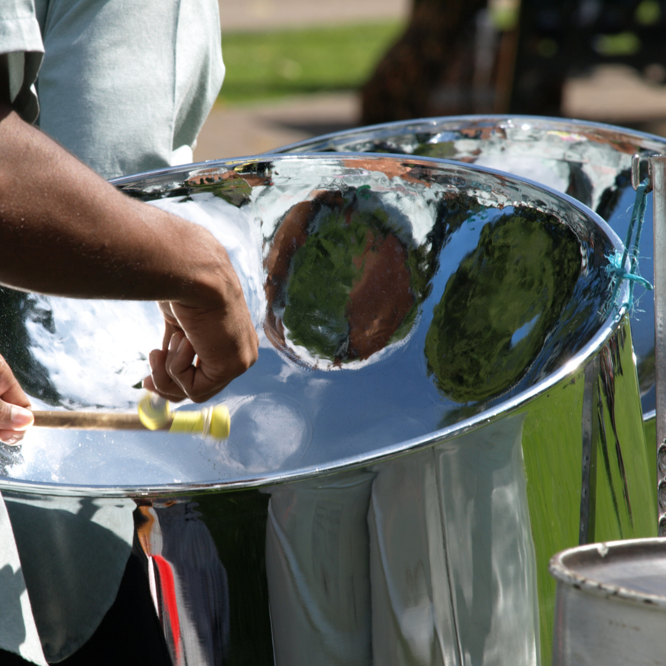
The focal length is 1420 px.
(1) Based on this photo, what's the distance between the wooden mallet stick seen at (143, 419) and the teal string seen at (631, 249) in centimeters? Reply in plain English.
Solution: It's about 42.3 centimetres.
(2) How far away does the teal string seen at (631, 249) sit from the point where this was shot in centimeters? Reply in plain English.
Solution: 107.1 centimetres.
